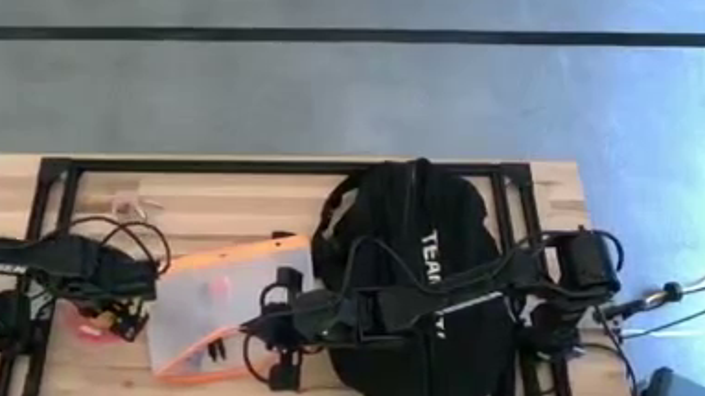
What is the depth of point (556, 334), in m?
0.891
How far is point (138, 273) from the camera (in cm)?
84.6
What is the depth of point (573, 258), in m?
0.698
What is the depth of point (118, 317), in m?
0.951
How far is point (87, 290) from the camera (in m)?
0.797
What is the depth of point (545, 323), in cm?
91.0
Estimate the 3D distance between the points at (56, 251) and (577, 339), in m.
0.770
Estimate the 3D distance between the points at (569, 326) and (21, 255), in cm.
77.9
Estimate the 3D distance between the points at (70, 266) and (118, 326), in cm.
19.4
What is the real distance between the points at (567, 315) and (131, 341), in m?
0.656
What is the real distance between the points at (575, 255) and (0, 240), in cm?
70.8
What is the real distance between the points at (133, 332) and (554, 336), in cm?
65.6
